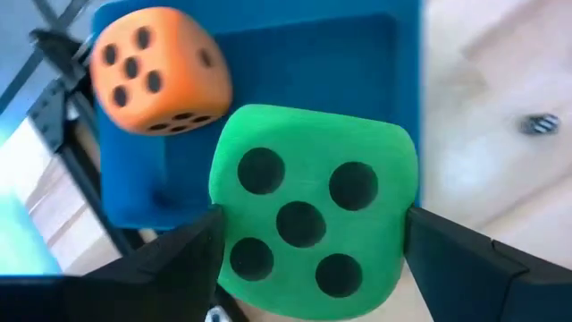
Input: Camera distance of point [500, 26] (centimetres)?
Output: 21.4cm
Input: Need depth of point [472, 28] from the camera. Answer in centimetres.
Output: 22.0cm
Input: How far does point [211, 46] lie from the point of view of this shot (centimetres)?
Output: 25.3cm
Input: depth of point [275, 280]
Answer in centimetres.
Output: 10.3cm
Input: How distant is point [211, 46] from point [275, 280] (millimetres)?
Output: 217mm
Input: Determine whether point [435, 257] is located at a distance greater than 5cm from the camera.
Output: Yes
